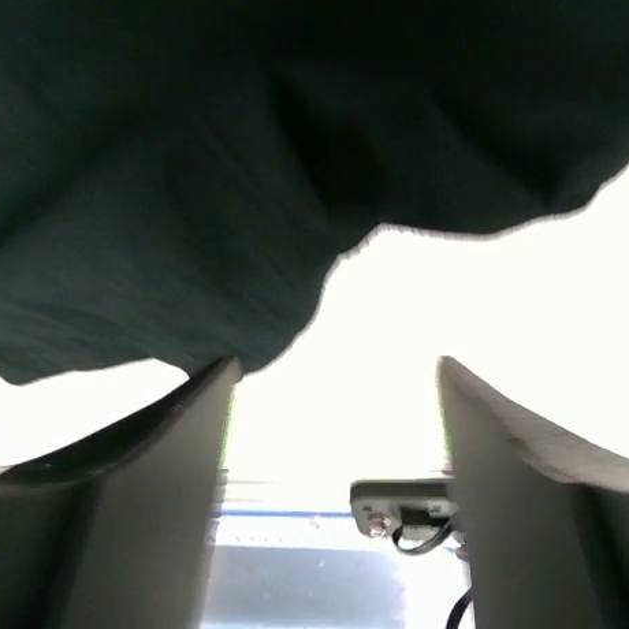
For alignment with the black t-shirt at (174, 178), what lateral step should the arm take? Roughly is fine.
Left 42 millimetres

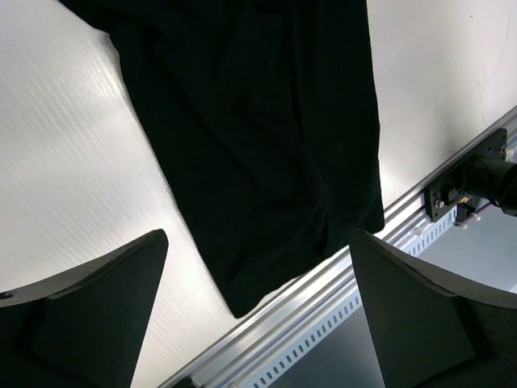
For alignment with the rail at (324, 311), what lateral step should the arm take? Roughly is fine.
Right 92 millimetres

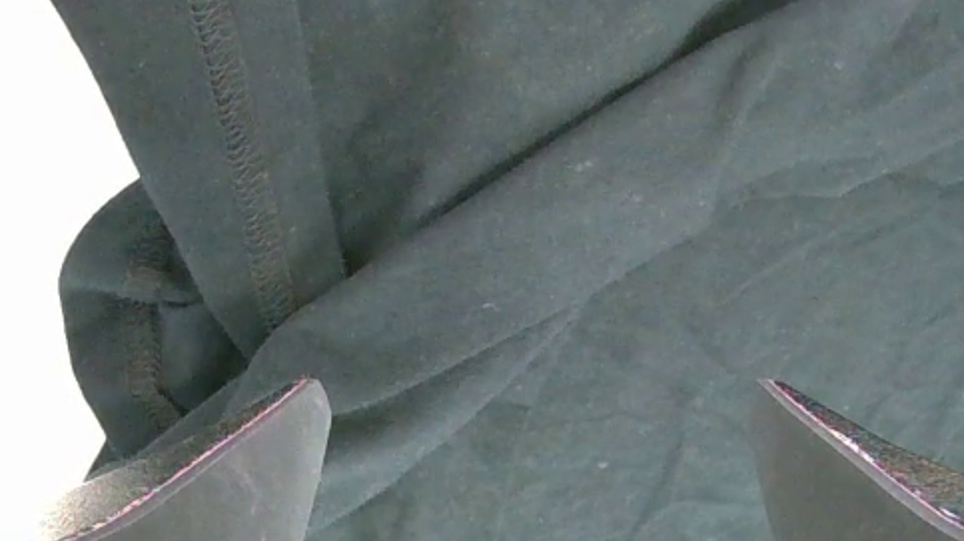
For alignment with the stitched sleeve hem at (230, 114), what lateral step should the arm take? Roughly is fine.
Left 64 millimetres

